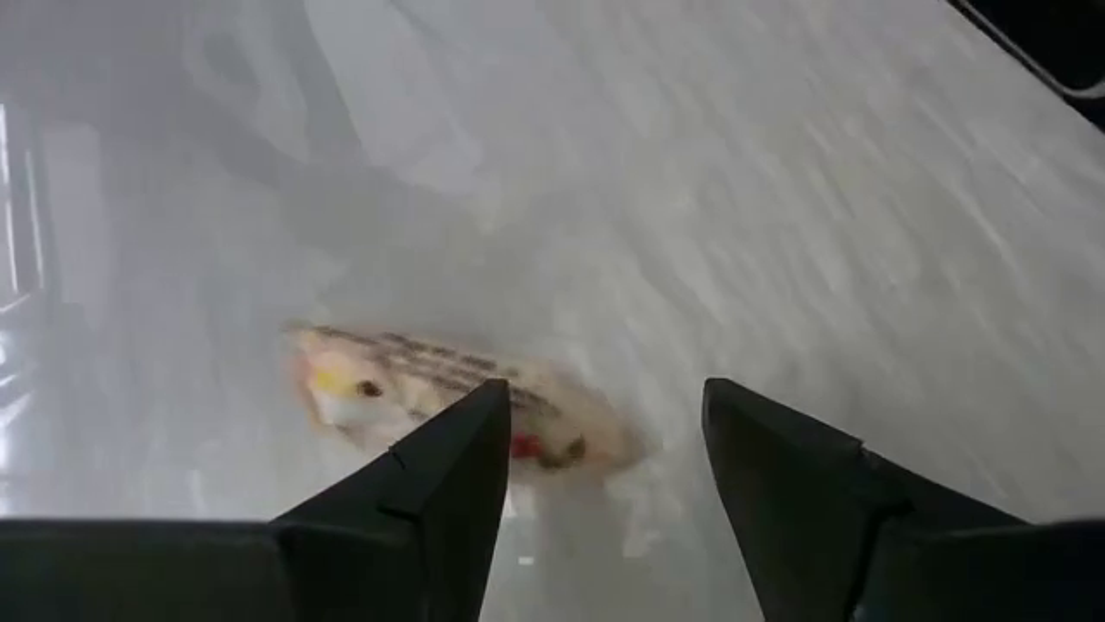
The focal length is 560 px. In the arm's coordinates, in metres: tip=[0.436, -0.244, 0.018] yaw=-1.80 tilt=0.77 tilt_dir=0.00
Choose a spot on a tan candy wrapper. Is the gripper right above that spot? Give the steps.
Tan candy wrapper: pixel (377, 391)
Spot straight below the gripper: (616, 428)
Gap right in the image ≈ -0.056 m
Gap up in the image ≈ 0.011 m
Image right, in the arm's axes = (cos(yaw), sin(yaw)) = (cos(-1.80), sin(-1.80)) = (-0.227, -0.974)
Image up, in the arm's axes = (-sin(yaw), cos(yaw)) = (0.974, -0.227)
Move = gap right × image right + gap up × image up = -0.056 × (-0.227, -0.974) + 0.011 × (0.974, -0.227) = (0.023, 0.052) m
New position = tip + move = (0.436, -0.244) + (0.023, 0.052) = (0.459, -0.192) m
Distance to move = √(0.023² + 0.052²) = 0.057 m
Lined up (within 0.02 m)? 0.057 ≥ 0.02, so no
